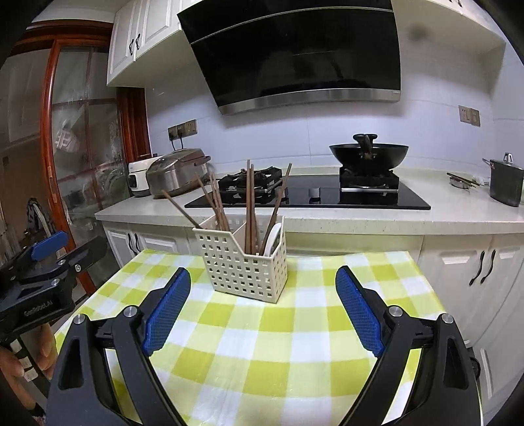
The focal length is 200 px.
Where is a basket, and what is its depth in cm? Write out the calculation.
Location: (237, 272)
Edges: (203, 258), (286, 258)
Size in pixels = 286 - 203 = 83 px
Real size: about 15.6 cm
Depth = focal length * real size / size in pixels = 200 * 15.6 / 83 = 37.6 cm
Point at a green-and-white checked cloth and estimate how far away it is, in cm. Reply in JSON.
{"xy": [235, 360], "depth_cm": 24.1}
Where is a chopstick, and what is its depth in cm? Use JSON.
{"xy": [277, 203], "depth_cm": 36.1}
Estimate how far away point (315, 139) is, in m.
0.94
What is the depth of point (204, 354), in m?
0.25
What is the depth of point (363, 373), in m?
0.19
